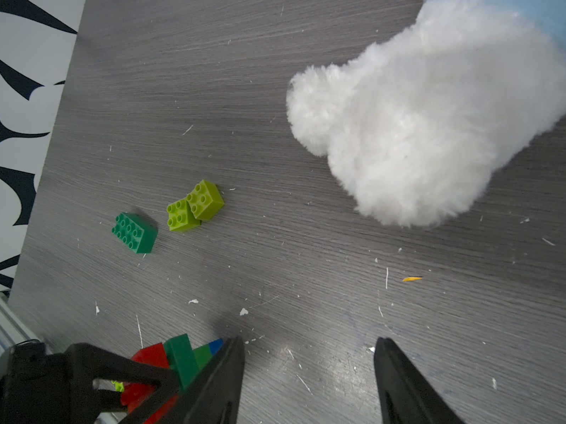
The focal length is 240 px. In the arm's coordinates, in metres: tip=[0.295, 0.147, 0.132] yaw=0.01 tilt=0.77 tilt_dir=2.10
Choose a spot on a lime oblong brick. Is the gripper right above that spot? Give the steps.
Lime oblong brick: at (204, 199)
Going straight down, the gripper lands at: (376, 304)
Offset right in the image ≈ -0.188 m
Offset up in the image ≈ 0.097 m
Image right, in the arm's axes = (cos(yaw), sin(yaw)) = (cos(0.01), sin(0.01)) = (1.000, 0.010)
Image up, in the arm's axes = (-sin(yaw), cos(yaw)) = (-0.010, 1.000)
Move = offset right × image right + offset up × image up = -0.188 × (1.000, 0.010) + 0.097 × (-0.010, 1.000) = (-0.189, 0.095) m
Goal = tip + move = (0.295, 0.147) + (-0.189, 0.095) = (0.106, 0.242) m
Distance to move = √((-0.189)² + 0.095²) = 0.212 m
Lined up (within 0.02 m)? 0.212 ≥ 0.02, so no
